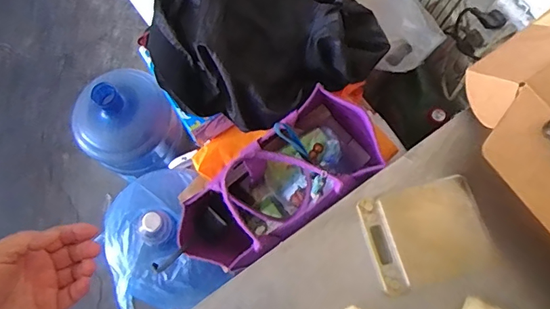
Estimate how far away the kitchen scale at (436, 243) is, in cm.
49.6
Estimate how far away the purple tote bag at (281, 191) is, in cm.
77.1
